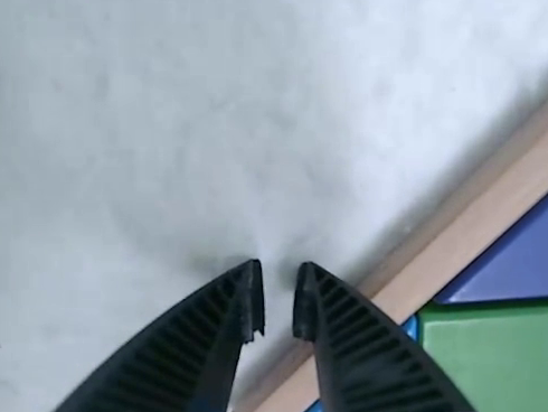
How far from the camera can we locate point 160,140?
11.4cm

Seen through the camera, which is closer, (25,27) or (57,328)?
(25,27)

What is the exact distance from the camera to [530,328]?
0.367ft

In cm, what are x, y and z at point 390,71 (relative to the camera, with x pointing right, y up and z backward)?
(2.5, 2.9, -10.8)

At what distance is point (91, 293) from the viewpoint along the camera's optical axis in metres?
0.13

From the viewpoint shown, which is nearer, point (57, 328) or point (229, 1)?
point (229, 1)

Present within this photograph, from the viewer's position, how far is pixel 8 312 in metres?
0.13

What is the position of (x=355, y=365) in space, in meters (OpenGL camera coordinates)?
(0.014, -0.028, -0.088)

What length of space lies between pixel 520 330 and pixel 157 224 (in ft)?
0.29

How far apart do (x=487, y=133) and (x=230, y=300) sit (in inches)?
2.66

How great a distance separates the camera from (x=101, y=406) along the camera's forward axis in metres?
0.08

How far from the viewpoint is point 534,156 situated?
0.329 ft

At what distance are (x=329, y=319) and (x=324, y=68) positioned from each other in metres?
0.05

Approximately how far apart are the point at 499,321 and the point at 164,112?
0.09 meters

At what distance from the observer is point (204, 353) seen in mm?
93

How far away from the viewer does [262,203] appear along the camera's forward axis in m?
0.12

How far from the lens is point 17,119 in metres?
0.11

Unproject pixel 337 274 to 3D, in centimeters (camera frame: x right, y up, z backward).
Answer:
(1.6, -1.7, -12.5)

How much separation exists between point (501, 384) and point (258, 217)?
70mm

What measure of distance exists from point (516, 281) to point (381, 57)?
2.21 inches
